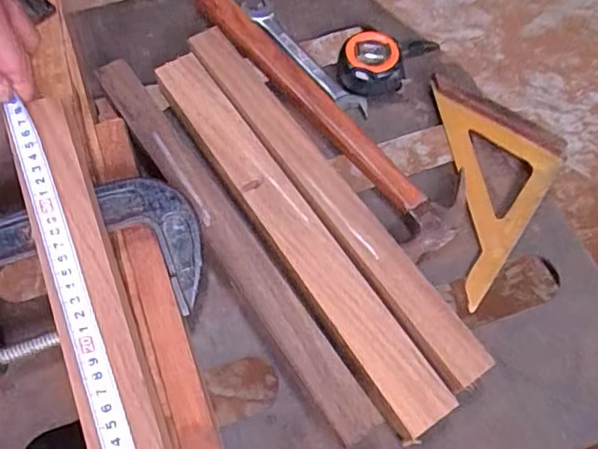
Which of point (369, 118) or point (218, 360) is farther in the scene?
point (369, 118)

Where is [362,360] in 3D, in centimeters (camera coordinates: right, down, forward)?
(4.6, 9.8, 39.4)

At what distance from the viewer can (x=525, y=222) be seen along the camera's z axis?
1.535 feet

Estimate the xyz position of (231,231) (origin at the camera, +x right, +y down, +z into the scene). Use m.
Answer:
(-0.053, 0.005, 0.431)

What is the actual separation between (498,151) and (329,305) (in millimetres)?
225

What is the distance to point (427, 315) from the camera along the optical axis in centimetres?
39.8

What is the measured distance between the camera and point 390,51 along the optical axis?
0.506 metres

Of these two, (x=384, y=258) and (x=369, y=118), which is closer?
(x=384, y=258)

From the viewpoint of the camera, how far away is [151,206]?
1.337 ft

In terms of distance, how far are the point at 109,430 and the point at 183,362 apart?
0.240 ft

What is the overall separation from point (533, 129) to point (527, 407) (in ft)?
0.794

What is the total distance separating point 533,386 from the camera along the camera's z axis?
1.367 ft

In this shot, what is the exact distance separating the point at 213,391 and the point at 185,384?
0.141 ft

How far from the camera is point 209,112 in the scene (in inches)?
18.90

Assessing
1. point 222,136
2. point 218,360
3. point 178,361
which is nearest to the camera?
point 178,361

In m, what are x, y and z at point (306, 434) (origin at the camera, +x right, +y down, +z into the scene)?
(0.005, 0.153, 0.396)

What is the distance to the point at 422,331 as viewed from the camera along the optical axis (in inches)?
15.61

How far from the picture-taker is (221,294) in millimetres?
442

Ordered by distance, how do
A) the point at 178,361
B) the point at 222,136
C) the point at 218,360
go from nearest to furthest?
the point at 178,361 → the point at 218,360 → the point at 222,136

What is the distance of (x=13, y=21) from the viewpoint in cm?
36.9

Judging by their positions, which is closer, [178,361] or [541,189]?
[178,361]

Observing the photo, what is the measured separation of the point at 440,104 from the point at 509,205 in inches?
4.59

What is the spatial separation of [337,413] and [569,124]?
1349 mm
